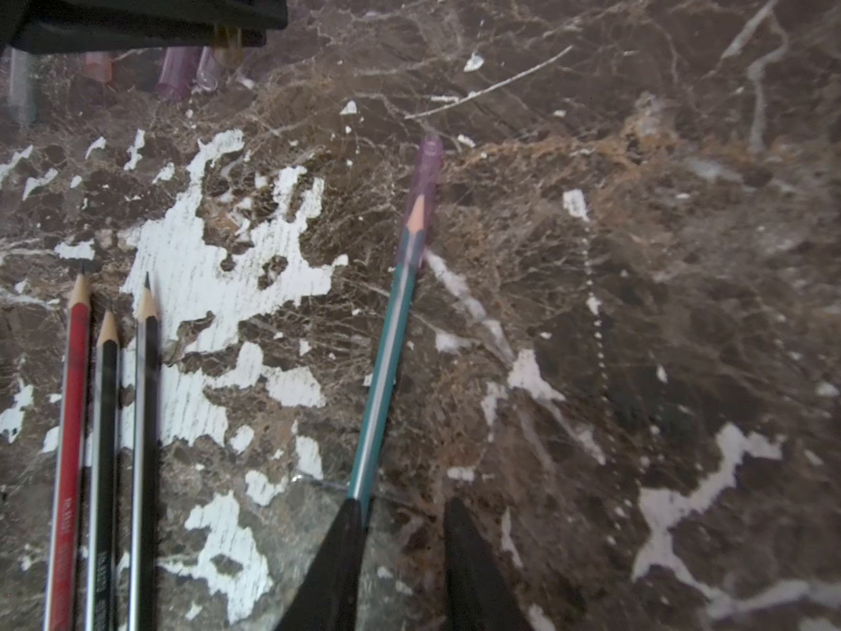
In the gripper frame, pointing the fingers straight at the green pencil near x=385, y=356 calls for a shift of 0.5cm left and 2.5cm up.
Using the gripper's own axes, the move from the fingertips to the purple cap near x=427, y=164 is 1.0cm right, 7.7cm up and 7.9cm forward.
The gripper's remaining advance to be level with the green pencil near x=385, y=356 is 3.6cm.
